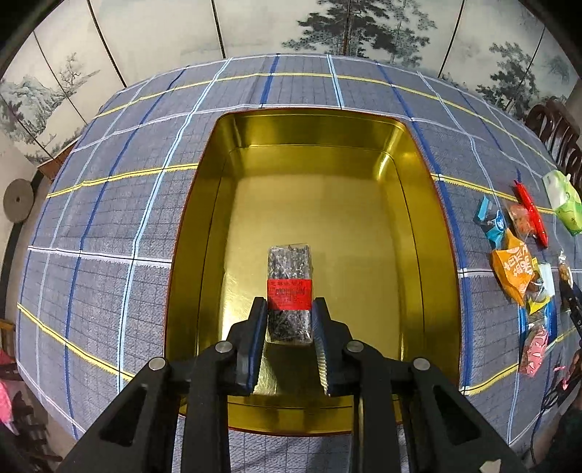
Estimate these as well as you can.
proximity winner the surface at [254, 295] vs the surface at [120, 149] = The surface at [254, 295].
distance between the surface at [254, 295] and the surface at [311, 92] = 27.9 cm.
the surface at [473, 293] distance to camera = 15.2 cm.
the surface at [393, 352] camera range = 14.2 cm.
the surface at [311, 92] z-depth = 26.1 cm.
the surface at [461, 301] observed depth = 15.1 cm.
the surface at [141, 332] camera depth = 14.9 cm.
